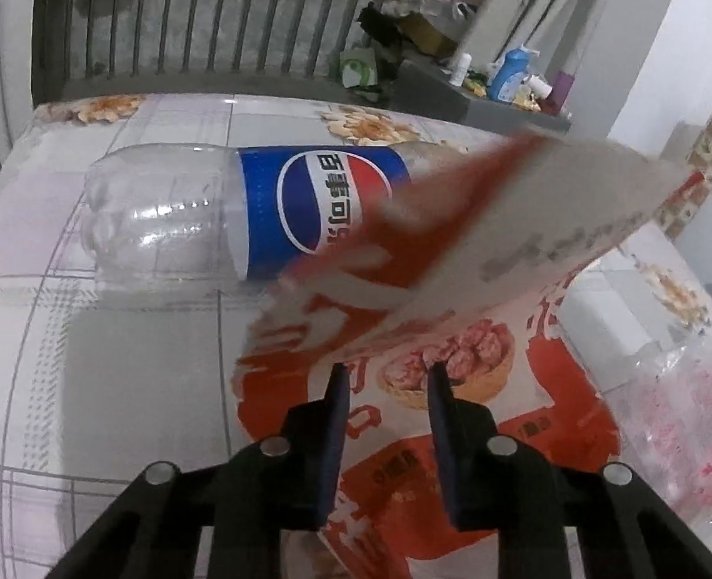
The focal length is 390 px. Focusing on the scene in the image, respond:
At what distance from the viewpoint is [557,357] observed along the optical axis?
178 millimetres

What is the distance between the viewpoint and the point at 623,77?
0.983 metres

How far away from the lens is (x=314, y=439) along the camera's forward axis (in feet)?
0.266

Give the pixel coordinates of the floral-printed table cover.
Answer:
(45, 384)

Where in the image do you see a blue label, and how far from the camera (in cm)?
(265, 214), 16.6 cm

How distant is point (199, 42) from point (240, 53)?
0.837 feet

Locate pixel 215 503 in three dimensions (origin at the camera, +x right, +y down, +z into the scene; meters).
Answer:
(-0.028, 0.042, 0.064)

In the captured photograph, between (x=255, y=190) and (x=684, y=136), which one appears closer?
(x=255, y=190)

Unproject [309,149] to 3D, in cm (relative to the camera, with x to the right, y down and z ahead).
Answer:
(-2.4, -6.9, 18.1)

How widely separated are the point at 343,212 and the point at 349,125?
22.0 cm

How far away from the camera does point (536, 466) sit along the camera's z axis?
67 mm

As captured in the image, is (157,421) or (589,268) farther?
(589,268)

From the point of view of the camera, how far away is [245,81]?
5.819 feet

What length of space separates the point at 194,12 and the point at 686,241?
8.886 feet

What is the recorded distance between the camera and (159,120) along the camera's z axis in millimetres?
297

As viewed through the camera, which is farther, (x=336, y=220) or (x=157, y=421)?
(x=336, y=220)

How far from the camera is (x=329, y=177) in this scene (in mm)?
175

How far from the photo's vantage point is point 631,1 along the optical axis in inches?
32.63

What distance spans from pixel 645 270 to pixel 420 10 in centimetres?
153.0
